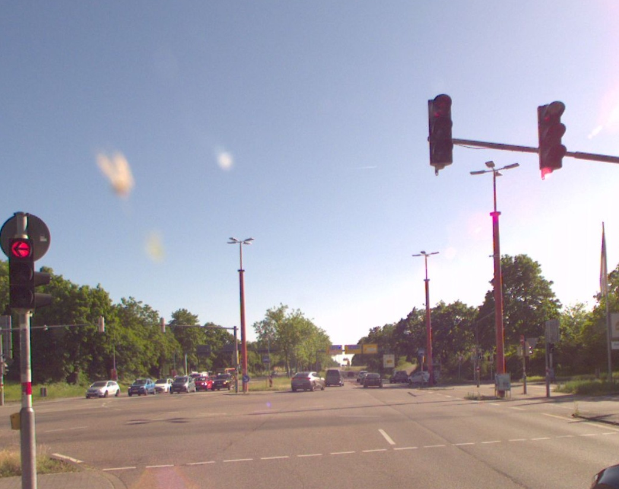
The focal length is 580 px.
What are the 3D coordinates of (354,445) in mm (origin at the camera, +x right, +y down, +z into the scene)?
(941, 4155, 11559)

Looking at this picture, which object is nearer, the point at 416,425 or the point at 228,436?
the point at 228,436

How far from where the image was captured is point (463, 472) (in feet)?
27.6

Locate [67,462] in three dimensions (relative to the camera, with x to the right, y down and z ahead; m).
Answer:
(-4.22, 3.72, 9.50)

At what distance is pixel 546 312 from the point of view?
61.1 meters

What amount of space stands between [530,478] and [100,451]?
849 cm

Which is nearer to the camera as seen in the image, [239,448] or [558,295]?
[239,448]

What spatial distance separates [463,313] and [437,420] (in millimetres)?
57287

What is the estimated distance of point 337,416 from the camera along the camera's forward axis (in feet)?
63.0

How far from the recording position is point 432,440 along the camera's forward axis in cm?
1219

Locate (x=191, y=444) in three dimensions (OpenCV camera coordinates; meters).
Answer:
(-2.66, 4.38, 12.30)

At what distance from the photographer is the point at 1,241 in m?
7.09

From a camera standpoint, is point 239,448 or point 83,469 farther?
point 239,448

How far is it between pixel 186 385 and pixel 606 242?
3450 centimetres

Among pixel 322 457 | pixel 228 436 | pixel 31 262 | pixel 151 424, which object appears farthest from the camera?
pixel 151 424

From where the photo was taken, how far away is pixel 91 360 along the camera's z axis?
224 ft

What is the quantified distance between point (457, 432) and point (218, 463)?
265 inches

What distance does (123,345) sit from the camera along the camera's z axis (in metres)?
74.7

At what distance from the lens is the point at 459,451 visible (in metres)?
10.4

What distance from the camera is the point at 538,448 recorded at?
10.7m

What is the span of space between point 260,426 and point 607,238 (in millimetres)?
28022

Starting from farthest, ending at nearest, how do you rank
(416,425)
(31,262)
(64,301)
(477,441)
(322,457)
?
(64,301)
(416,425)
(477,441)
(322,457)
(31,262)

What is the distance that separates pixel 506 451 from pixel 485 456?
0.78m
